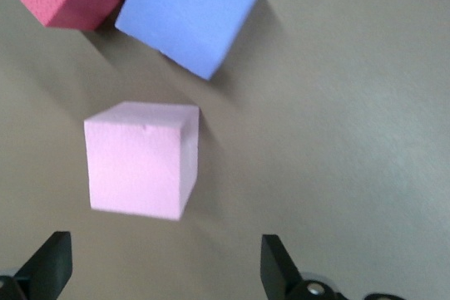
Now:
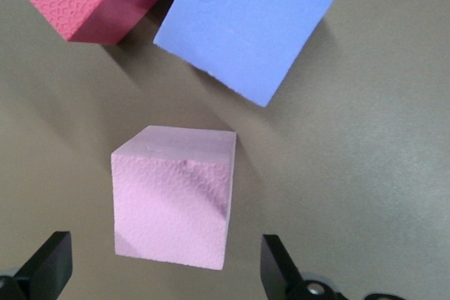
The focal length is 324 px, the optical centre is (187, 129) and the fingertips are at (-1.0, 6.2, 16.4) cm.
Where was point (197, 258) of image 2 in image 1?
[158, 210]
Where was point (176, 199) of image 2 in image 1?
[138, 159]
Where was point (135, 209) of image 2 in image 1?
[106, 168]
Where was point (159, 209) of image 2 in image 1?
[125, 168]
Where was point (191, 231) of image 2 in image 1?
[152, 186]
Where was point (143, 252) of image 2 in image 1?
[114, 205]
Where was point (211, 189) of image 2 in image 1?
[166, 151]
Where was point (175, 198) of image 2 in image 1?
[137, 158]
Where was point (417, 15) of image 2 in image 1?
[348, 0]
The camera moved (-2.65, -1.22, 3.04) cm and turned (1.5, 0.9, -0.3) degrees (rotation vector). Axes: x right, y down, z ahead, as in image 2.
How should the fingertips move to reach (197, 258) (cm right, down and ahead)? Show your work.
Same point in image 1: (158, 210)
Lens distortion: small
Corrected for the turn = (158, 210) rotated by (-1.5, -0.9, 0.3) degrees = (152, 219)
Shift in x = 152 − 197 = -45 px
Pixels from centre = 152 − 187 = -35 px
Depth = (focal length × move right − pixels from centre × move ahead) ÷ shift = (324 × (-2.65) − (-35) × 3.04) ÷ (-45) = (-858.6 − (-106.4)) ÷ (-45) = -752.2 ÷ (-45) = 16.7 cm
Right of the camera ≈ 0.5 cm
Down from the camera ≈ 6.8 cm
Offset = (right, down, depth) − fingertips = (0.5, 6.8, 16.7) − (-1.0, 6.2, 16.4) = (1.5, 0.6, 0.3) cm
Between the fingers? yes
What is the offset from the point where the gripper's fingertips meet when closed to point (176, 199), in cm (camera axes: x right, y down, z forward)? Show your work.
Same point in image 1: (138, 159)
Lens distortion: small
Corrected for the turn = (138, 159) rotated by (-1.5, -0.9, 0.3) degrees = (132, 167)
Shift in x = 132 − 176 = -44 px
Pixels from centre = 132 − 187 = -55 px
Depth = (focal length × move right − pixels from centre × move ahead) ÷ shift = (324 × (-2.65) − (-55) × 3.04) ÷ (-44) = (-858.6 − (-167.2)) ÷ (-44) = -691.4 ÷ (-44) = 15.7 cm
Right of the camera = (x − centre x) × depth ÷ focal length = (176 − 187) × 15.7 ÷ 324 = -0.5 cm
Down from the camera = (y − centre y) × depth ÷ focal length = (199 − 129) × 15.7 ÷ 324 = 3.4 cm
Offset = (right, down, depth) − fingertips = (-0.5, 3.4, 15.7) − (-1.0, 6.2, 16.4) = (0.5, -2.8, -0.7) cm
Between the fingers? no
